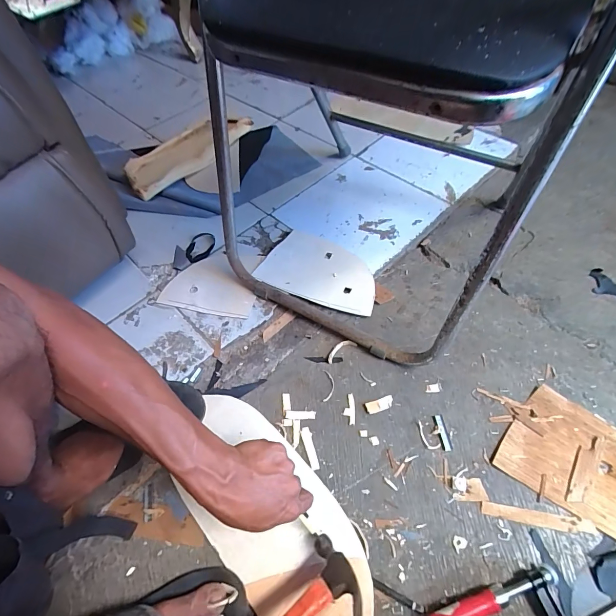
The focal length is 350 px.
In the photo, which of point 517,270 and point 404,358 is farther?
point 517,270

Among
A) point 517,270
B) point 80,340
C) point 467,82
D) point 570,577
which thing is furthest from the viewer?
point 517,270

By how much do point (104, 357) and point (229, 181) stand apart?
0.356m

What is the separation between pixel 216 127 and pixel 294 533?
557 millimetres

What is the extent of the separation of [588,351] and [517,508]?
28.8cm

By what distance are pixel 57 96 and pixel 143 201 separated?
317 millimetres

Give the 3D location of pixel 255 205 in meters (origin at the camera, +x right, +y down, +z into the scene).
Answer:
(-0.125, -0.246, 0.827)

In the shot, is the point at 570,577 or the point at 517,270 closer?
the point at 570,577

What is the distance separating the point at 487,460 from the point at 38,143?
2.499 feet

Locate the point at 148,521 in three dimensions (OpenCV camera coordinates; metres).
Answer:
(-0.221, 0.296, 0.478)

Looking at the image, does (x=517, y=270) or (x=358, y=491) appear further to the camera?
(x=517, y=270)

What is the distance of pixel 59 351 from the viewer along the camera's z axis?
303 millimetres

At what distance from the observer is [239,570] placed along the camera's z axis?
43.3cm

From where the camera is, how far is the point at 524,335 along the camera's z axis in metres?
0.592

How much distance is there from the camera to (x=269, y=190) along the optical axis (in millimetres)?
856

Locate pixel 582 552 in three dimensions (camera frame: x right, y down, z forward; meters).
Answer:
(0.335, 0.298, 0.421)

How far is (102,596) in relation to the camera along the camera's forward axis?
17.21 inches

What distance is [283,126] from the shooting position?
3.328ft

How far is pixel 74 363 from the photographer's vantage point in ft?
1.008

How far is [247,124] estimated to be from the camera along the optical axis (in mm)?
962

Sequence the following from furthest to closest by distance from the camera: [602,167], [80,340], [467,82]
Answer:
[602,167] → [80,340] → [467,82]

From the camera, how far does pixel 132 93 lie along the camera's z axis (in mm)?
1178

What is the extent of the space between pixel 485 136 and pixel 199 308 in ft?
2.807
